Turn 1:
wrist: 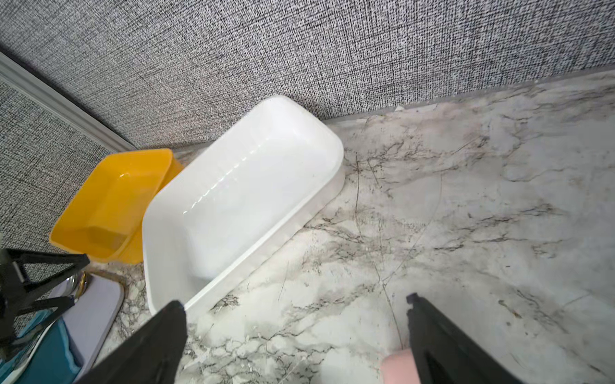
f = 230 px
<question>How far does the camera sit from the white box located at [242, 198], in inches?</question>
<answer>approximately 18.0 in</answer>
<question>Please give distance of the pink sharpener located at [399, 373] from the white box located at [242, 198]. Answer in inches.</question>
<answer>approximately 14.1 in</answer>
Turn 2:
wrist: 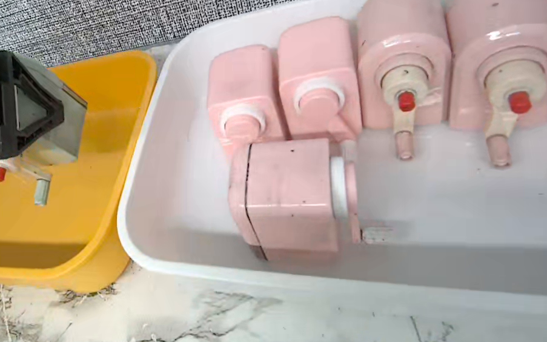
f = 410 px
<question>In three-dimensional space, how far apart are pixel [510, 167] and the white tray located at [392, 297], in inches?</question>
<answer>approximately 6.1 in</answer>
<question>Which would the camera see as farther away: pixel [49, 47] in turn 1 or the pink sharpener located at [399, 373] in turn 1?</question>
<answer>pixel [49, 47] in turn 1</answer>
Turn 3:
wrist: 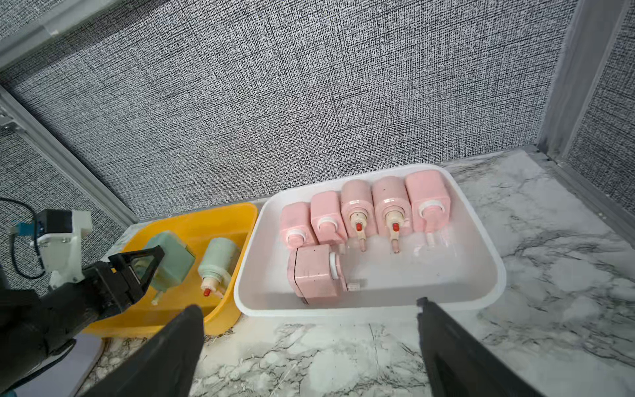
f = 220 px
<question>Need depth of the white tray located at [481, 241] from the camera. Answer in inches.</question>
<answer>approximately 10.9 in</answer>
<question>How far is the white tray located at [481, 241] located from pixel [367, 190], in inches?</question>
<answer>approximately 6.7 in</answer>
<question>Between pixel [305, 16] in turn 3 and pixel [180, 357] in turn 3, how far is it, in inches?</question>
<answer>approximately 19.0 in</answer>
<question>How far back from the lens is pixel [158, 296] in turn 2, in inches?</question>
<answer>approximately 13.2 in</answer>
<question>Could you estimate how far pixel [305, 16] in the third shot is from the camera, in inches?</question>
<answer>approximately 15.9 in</answer>
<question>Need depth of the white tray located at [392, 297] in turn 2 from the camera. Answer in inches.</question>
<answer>approximately 9.5 in</answer>
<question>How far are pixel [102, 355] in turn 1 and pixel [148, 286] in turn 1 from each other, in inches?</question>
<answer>approximately 8.4 in</answer>
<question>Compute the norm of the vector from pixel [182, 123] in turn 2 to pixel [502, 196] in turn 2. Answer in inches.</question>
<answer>approximately 9.6 in</answer>
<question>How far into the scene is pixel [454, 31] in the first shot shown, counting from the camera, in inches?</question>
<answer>approximately 13.1 in</answer>
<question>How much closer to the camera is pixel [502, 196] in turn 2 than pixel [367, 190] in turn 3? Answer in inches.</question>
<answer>2.2 in</answer>
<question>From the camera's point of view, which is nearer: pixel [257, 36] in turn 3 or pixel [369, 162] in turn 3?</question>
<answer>pixel [257, 36] in turn 3</answer>
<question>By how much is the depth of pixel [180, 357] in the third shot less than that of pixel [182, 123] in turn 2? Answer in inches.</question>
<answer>12.0 in</answer>
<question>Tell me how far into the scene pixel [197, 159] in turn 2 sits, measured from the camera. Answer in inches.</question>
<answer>approximately 15.6 in</answer>
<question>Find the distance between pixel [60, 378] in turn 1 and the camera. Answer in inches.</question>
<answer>approximately 15.8 in</answer>
